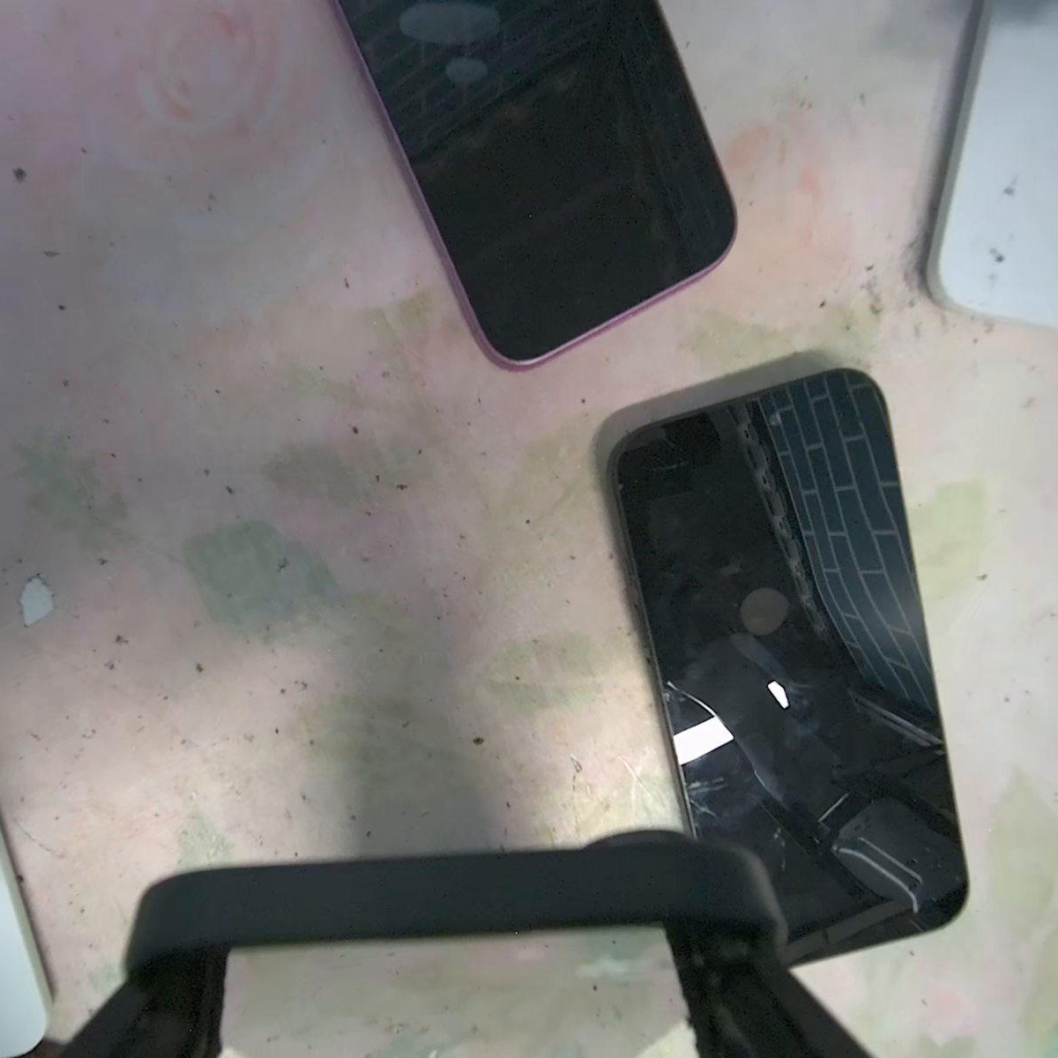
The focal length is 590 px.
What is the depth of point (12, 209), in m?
0.159
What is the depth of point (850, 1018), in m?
0.176
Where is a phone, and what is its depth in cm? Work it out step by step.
Location: (537, 97)
Edge pixels: (417, 190), (685, 80)
Span in pixels = sqrt((685 - 417)^2 + (190 - 80)^2) = 290 px
Actual span: about 7.1 cm
Distance = focal length * actual span / span in pixels = 590 * 7.1 / 290 = 14.4 cm
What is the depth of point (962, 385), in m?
0.161
